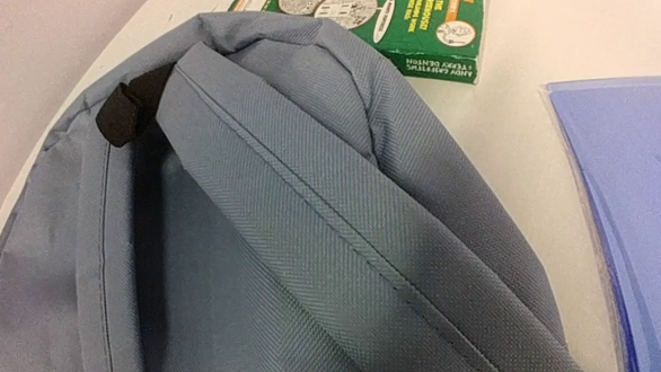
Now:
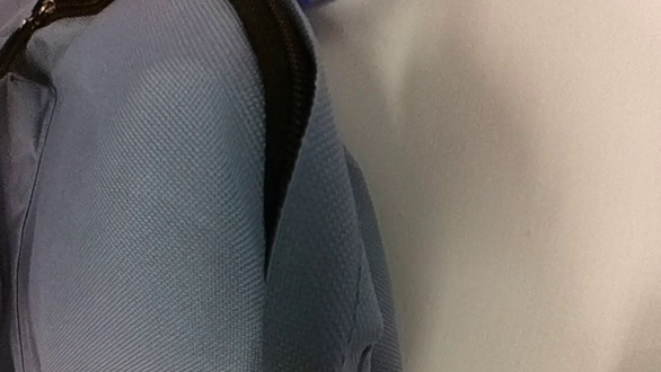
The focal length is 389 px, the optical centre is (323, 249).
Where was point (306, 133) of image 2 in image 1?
moved
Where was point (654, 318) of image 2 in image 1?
out of view
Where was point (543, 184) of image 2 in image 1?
out of view
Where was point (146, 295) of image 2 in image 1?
out of view
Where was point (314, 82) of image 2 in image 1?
moved
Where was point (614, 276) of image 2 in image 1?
out of view
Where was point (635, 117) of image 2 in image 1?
out of view
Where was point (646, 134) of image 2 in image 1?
out of view
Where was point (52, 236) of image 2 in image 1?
out of view
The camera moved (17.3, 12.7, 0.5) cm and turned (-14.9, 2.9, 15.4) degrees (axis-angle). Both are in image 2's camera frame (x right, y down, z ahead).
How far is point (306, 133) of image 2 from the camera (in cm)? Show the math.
Same point in image 1: it moved, so can't triangulate
Depth by eye ≈ 8.9 cm
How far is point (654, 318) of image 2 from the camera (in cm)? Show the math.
Same point in image 1: out of view, so can't triangulate
Depth by eye ≈ 9.8 cm
